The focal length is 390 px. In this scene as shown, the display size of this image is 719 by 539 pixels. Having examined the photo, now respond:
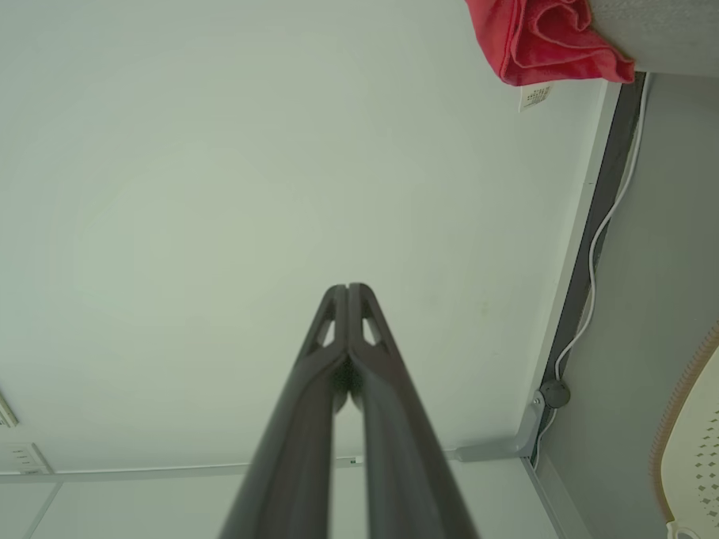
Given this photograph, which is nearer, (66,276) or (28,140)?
(28,140)

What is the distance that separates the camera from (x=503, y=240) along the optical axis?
68.9 cm

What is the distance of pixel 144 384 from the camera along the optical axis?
0.764 m

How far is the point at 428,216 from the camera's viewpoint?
0.656m

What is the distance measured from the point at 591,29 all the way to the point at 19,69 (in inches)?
25.98

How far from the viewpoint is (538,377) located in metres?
0.839

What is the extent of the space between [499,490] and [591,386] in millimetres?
299

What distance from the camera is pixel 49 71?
1.596 feet

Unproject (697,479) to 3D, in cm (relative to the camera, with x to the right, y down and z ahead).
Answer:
(36.3, 22.6, 42.8)

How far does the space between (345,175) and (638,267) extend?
1.530 ft

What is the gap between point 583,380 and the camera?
77.4 centimetres

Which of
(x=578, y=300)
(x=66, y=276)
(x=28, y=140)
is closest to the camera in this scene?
(x=28, y=140)

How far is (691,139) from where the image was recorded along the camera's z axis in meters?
0.501

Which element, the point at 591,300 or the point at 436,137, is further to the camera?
the point at 591,300

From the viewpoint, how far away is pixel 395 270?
0.700 m

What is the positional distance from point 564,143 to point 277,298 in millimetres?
531

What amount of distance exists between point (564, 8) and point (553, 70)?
4.9 centimetres

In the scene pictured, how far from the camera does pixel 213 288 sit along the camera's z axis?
2.217ft

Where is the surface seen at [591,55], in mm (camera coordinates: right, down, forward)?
(164, -151, 279)

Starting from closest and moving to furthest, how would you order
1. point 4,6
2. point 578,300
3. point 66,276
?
1. point 4,6
2. point 66,276
3. point 578,300

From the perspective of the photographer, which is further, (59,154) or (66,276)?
(66,276)

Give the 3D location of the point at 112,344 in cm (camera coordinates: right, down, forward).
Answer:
(-46.6, 14.3, 71.1)

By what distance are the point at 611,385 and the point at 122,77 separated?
2.962 ft
